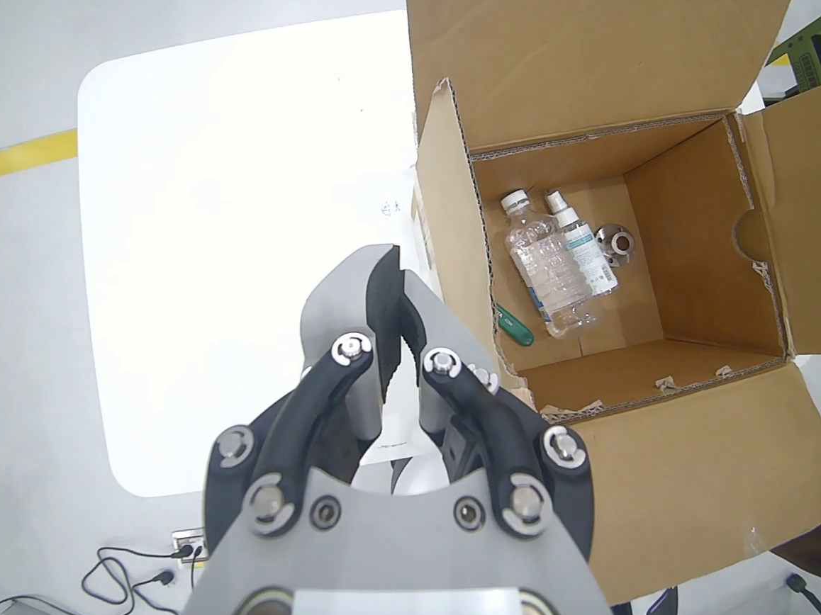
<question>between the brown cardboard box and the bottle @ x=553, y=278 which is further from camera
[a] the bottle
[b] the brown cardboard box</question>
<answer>a</answer>
